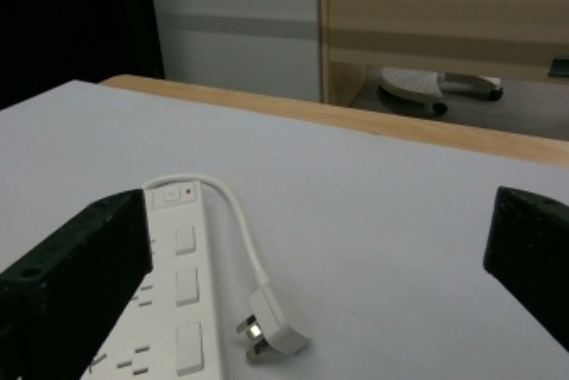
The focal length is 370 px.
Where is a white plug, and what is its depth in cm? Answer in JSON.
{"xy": [274, 326], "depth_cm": 20.3}
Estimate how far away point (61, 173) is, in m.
0.412
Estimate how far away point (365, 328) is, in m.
0.231
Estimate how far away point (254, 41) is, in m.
1.572
